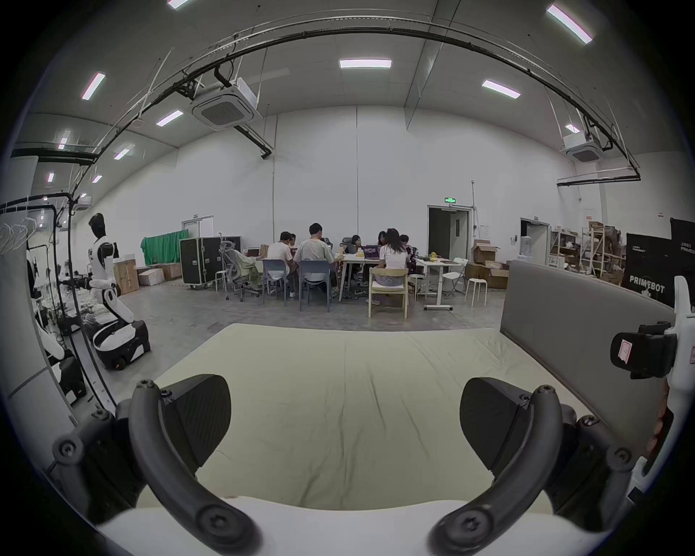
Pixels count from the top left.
- depth difference (the point at (198, 196) farther than the point at (448, 417)): 5.30 meters.
- viewer distance to the point at (401, 188): 5.56 meters.
- the point at (430, 145) range from camera: 5.20 meters.
- the point at (278, 214) depth from viewpoint: 5.90 meters.
- the point at (431, 232) distance from viewpoint: 6.51 meters.
- dist the point at (431, 232) to the point at (448, 417): 6.74 meters.
- measured depth of the point at (293, 194): 5.76 meters.
